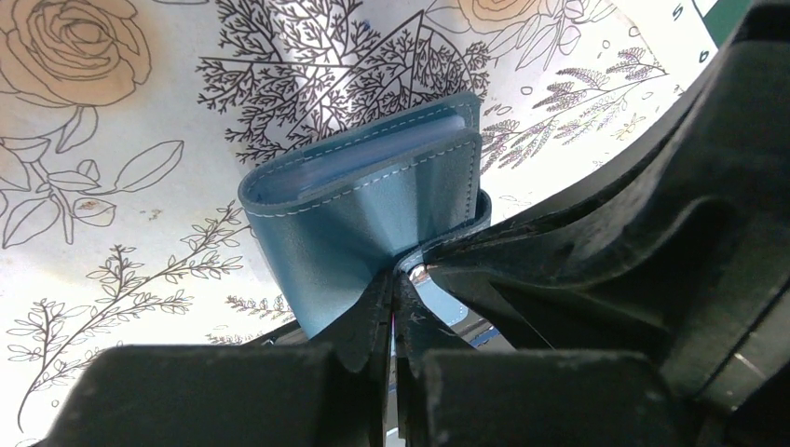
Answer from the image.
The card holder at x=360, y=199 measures 7.2 cm across.
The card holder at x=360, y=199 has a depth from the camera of 11.2 cm.
